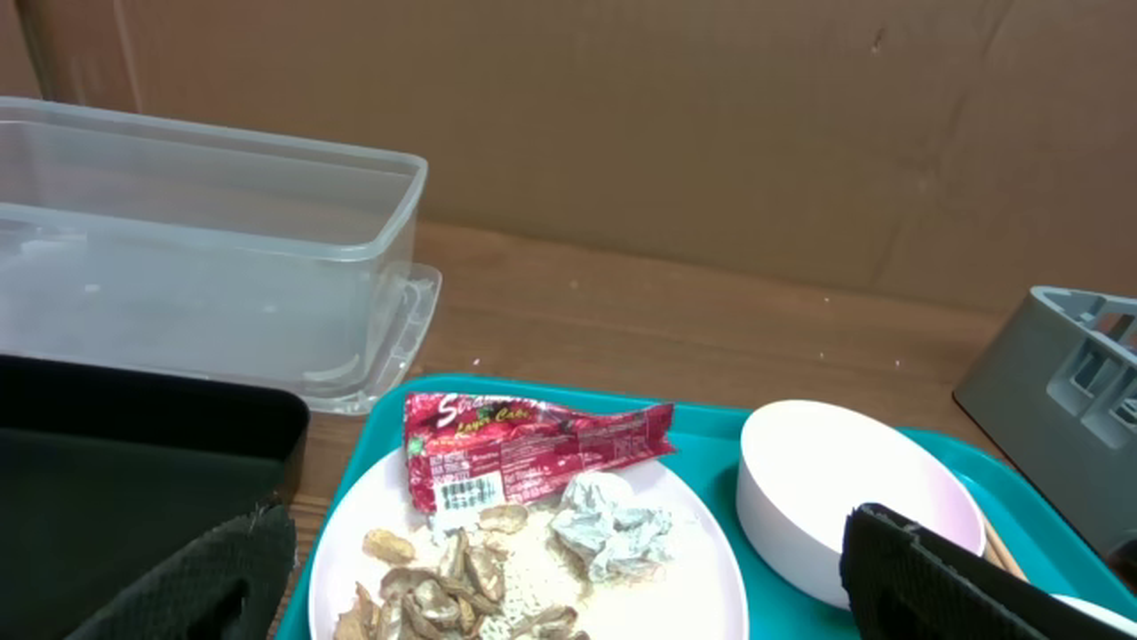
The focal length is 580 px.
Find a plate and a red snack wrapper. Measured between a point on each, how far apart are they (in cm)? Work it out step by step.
Plate: pixel (373, 507), depth ≈ 27.3 cm
Red snack wrapper: pixel (500, 447), depth ≈ 28.4 cm
Gap across the image ≈ 6.4 cm
Depth gap = 28.4 − 27.3 = 1.1 cm
Distance = √(gap across the image² + depth gap²) = √(6.4² + 1.1²) = 6.5 cm
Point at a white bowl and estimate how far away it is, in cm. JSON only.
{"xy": [826, 463], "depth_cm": 35.0}
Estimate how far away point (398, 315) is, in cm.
42.3
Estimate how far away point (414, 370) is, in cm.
39.0
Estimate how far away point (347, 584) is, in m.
0.243
